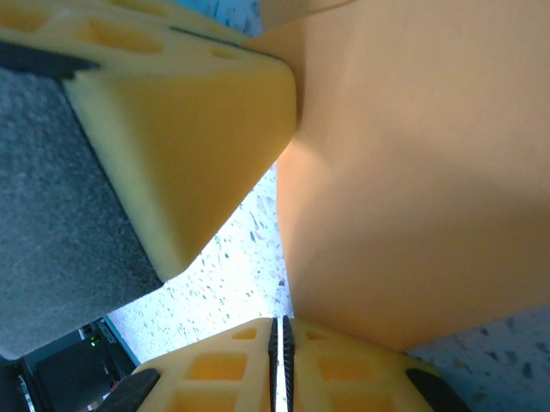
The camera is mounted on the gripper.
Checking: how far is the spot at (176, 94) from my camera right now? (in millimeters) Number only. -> 40
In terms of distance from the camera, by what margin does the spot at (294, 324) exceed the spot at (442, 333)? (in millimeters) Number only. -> 23
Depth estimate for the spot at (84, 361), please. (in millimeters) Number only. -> 332
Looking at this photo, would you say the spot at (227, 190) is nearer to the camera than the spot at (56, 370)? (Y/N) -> Y
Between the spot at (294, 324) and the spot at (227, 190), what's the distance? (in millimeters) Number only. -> 43
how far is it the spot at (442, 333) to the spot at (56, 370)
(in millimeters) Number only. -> 379
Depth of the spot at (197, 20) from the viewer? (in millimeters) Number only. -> 63
